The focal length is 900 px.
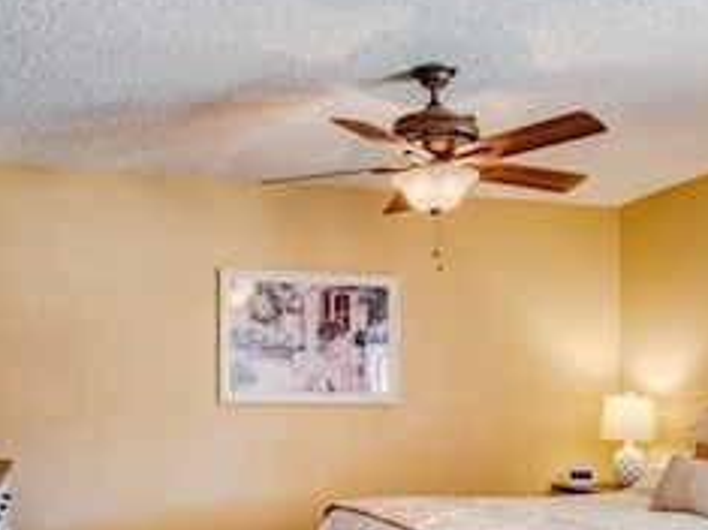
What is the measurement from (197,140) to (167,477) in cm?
182

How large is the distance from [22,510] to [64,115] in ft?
6.70

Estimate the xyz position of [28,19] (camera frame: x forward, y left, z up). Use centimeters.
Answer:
(317, 112, 81)

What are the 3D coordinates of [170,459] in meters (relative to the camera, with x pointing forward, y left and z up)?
(4.85, 1.03, -1.09)

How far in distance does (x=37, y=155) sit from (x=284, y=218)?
1396 mm

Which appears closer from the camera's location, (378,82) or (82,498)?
(378,82)

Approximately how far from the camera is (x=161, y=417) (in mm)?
4874

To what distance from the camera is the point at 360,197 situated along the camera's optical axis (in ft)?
18.0

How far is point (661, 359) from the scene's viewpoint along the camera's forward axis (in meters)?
5.51

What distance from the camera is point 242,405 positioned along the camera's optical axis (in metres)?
5.04

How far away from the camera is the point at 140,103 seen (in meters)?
4.00

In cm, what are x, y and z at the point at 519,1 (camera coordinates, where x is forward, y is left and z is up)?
(313, -53, 83)

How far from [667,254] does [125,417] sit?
3.34 meters

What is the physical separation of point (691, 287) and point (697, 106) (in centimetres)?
149

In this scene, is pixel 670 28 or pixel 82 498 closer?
pixel 670 28

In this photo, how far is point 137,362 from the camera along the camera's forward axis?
16.0 ft

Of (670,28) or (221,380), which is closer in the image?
(670,28)

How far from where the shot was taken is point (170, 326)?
4.97m

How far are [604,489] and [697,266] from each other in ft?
4.58

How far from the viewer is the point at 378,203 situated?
551 cm

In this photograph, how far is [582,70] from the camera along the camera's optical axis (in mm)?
3747
